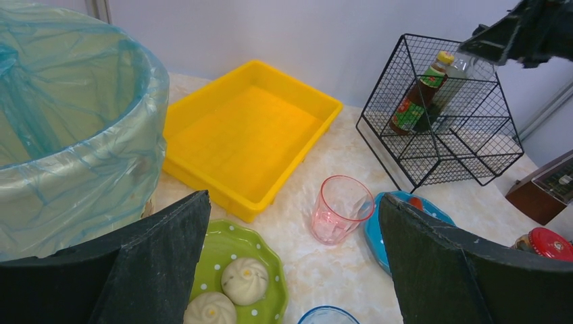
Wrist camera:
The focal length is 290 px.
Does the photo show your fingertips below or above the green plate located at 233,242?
above
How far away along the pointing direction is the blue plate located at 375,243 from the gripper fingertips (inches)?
4.9
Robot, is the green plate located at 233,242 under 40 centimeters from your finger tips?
yes
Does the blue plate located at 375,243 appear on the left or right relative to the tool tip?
right
